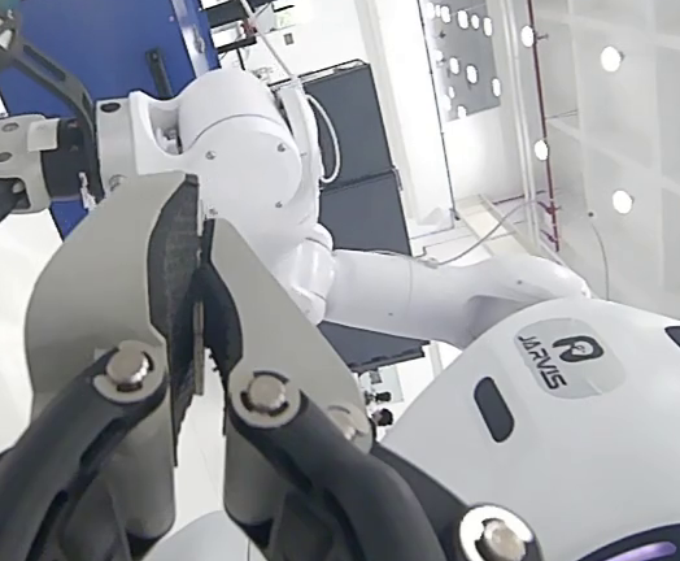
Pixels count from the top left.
Input: Compute the depth of the spot at pixel (371, 26) in camera coordinates.
Output: 6.48 meters
Input: How far from the camera would you say the spot at pixel (541, 12) is?
Output: 6.54 meters
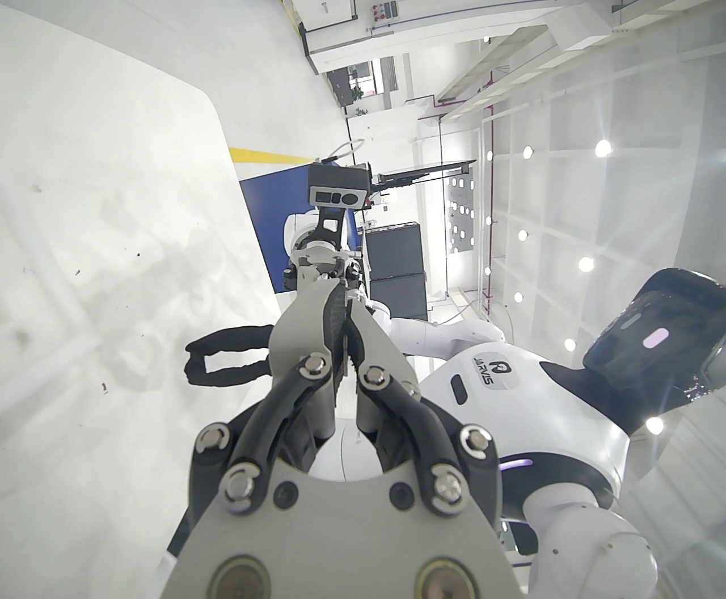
Input: Compute the depth of the spot at pixel (538, 337) in camera coordinates.
Output: 5.43 meters
Input: How far from the camera would you say the spot at pixel (611, 32) is?
Output: 2.63 meters
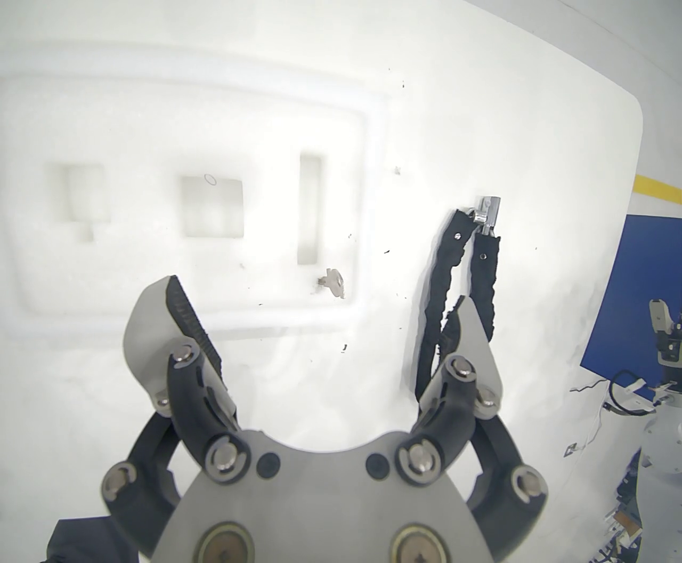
Input: Compute the depth of the spot at pixel (368, 139) in camera coordinates.
Output: 0.25 meters
Input: How far from the camera would you say the spot at pixel (390, 40) is?
Output: 0.23 meters
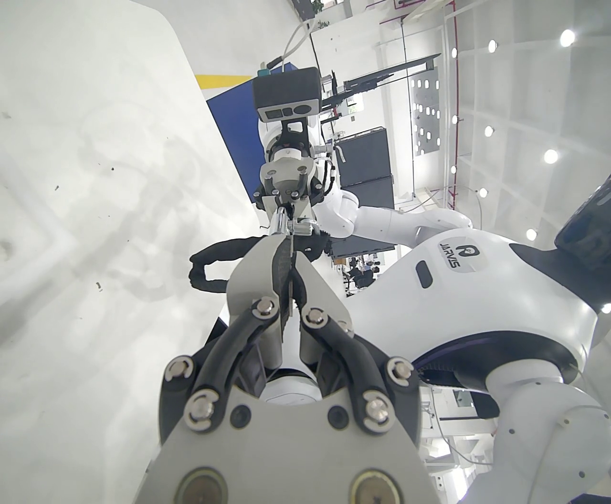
Input: Compute the depth of the spot at pixel (493, 104) in camera coordinates.
Output: 4.21 meters
Input: How far from the camera would you say the spot at pixel (186, 236) is?
Output: 0.44 meters
